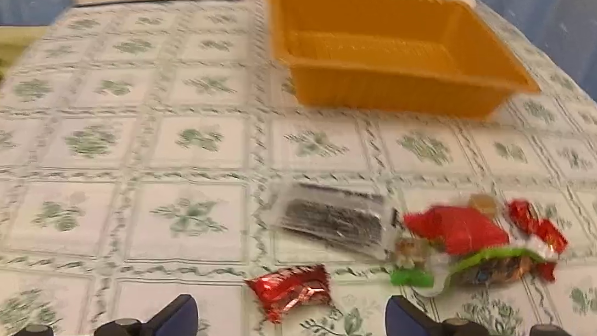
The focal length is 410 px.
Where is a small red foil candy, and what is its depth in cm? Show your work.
Location: (289, 291)
Opposite edges: (283, 268), (297, 307)
Size in pixels = √((297 - 283)² + (307 - 268)²) = 41 px
True size ≈ 2.5 cm
Depth = focal length · true size / size in pixels = 410 · 2.5 / 41 = 25.0 cm
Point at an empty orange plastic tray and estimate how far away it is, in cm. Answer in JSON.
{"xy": [490, 40], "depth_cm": 41.7}
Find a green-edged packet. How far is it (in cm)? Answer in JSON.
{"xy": [485, 267], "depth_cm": 24.1}
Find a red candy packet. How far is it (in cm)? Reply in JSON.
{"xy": [537, 228], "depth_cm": 28.4}
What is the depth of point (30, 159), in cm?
30.2
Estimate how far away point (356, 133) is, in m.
0.365
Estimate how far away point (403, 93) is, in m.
0.367
